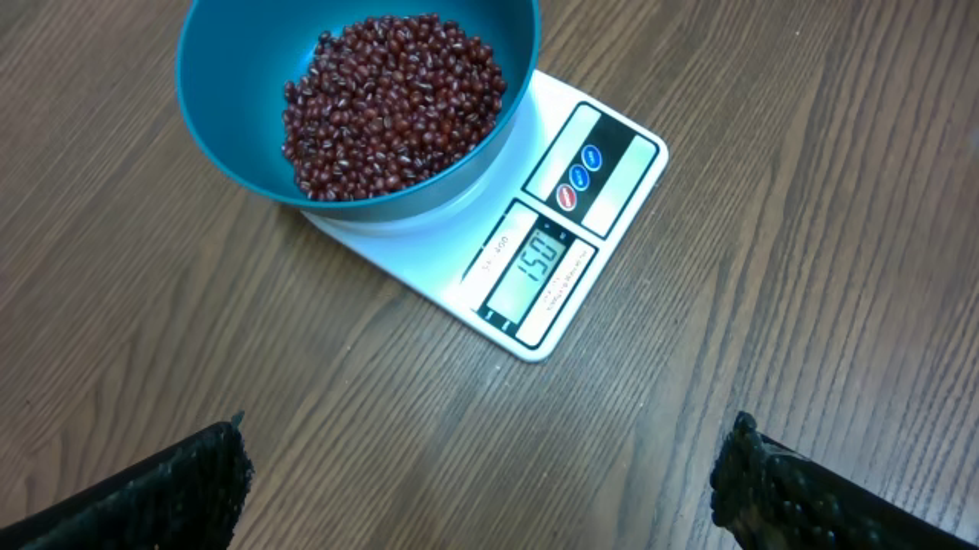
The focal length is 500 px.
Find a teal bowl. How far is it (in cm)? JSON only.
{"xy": [247, 46], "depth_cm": 26.0}
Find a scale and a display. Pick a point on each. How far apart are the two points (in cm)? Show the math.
Scale: at (500, 254), depth ≈ 27.7 cm
Display: at (525, 277), depth ≈ 27.4 cm
Gap across the image ≈ 1.8 cm
Depth gap = 27.7 - 27.4 = 0.3 cm
Straight-line distance = sqrt(gap across the image^2 + depth gap^2) = sqrt(1.8^2 + 0.3^2) = 1.8 cm
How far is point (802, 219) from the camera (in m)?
0.28
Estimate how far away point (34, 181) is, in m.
0.34
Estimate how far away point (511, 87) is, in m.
0.26
